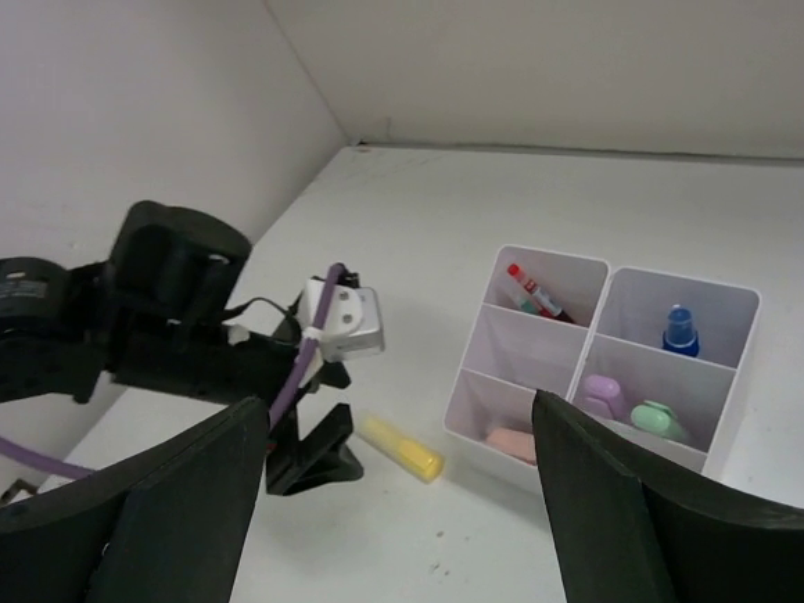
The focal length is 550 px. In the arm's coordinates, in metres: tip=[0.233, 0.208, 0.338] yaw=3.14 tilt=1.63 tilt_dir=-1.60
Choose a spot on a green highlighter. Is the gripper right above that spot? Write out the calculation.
Green highlighter: pixel (652, 416)
Spot straight below the gripper: below the picture
Gap right in the picture ≈ 0.080 m
Gap up in the picture ≈ 0.106 m
Picture right, in the arm's axes = (cos(yaw), sin(yaw)) = (cos(3.14), sin(3.14)) = (-1.000, 0.002)
Picture up, in the arm's axes = (-sin(yaw), cos(yaw)) = (-0.002, -1.000)
Move = gap right * picture right + gap up * picture up = 0.080 * (-1.000, 0.002) + 0.106 * (-0.002, -1.000) = (-0.080, -0.106) m
New position = tip + move = (0.233, 0.208) + (-0.080, -0.106) = (0.153, 0.102) m
Distance to move = sqrt((-0.080)^2 + (-0.106)^2) = 0.133 m
Lined up (within 0.02 m)? 0.133 >= 0.02, so no
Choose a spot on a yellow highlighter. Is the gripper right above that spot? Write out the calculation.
Yellow highlighter: pixel (411, 453)
Spot straight below the gripper: below the picture
Gap right in the picture ≈ -0.118 m
Gap up in the picture ≈ 0.180 m
Picture right, in the arm's axes = (cos(yaw), sin(yaw)) = (cos(3.14), sin(3.14)) = (-1.000, 0.002)
Picture up, in the arm's axes = (-sin(yaw), cos(yaw)) = (-0.002, -1.000)
Move = gap right * picture right + gap up * picture up = -0.118 * (-1.000, 0.002) + 0.180 * (-0.002, -1.000) = (0.118, -0.180) m
New position = tip + move = (0.233, 0.208) + (0.118, -0.180) = (0.351, 0.028) m
Distance to move = sqrt(0.118^2 + (-0.180)^2) = 0.215 m
Lined up (within 0.02 m)? 0.215 >= 0.02, so no
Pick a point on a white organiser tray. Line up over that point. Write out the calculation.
White organiser tray: pixel (519, 354)
Spot straight below the gripper: below the picture
Gap right in the picture ≈ 0.000 m
Gap up in the picture ≈ 0.228 m
Picture right, in the arm's axes = (cos(yaw), sin(yaw)) = (cos(3.14), sin(3.14)) = (-1.000, 0.002)
Picture up, in the arm's axes = (-sin(yaw), cos(yaw)) = (-0.002, -1.000)
Move = gap right * picture right + gap up * picture up = 0.000 * (-1.000, 0.002) + 0.228 * (-0.002, -1.000) = (0.000, -0.228) m
New position = tip + move = (0.233, 0.208) + (0.000, -0.228) = (0.233, -0.020) m
Distance to move = sqrt(0.000^2 + (-0.228)^2) = 0.228 m
Lined up already (within 0.02 m)? 0.228 >= 0.02, so no
